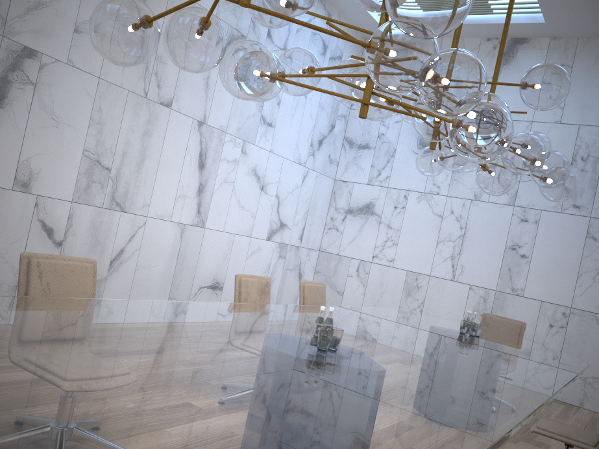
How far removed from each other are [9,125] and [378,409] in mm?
4348

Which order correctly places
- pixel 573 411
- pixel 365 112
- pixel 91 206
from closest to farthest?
pixel 365 112
pixel 91 206
pixel 573 411

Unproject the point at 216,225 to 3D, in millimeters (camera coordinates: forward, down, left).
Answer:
(7516, 13, 1085)

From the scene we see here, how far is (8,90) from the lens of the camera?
4.95 m

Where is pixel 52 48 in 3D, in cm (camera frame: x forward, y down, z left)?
(522, -159, 223)

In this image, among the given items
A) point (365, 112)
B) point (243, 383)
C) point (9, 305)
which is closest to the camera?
point (243, 383)

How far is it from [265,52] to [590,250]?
21.5 feet

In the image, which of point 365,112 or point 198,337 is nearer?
point 198,337

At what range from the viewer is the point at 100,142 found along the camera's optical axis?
5820mm

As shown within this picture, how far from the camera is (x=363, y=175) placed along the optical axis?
9.64 m

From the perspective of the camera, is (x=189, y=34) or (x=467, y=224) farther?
(x=467, y=224)

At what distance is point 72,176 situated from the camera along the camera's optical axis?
18.4 ft

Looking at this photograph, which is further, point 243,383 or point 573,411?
point 573,411

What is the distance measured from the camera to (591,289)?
7659mm

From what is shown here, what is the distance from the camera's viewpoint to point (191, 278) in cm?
729

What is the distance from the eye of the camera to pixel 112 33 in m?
2.27

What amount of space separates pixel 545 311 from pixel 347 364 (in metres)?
6.08

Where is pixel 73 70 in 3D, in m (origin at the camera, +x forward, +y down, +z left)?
(5.43, -1.45, 2.13)

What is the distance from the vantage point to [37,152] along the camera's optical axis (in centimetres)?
527

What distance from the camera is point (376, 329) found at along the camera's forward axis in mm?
4297

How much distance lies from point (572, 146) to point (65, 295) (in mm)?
7171

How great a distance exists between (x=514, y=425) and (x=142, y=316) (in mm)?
1739

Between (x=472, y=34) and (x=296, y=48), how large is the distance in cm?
638
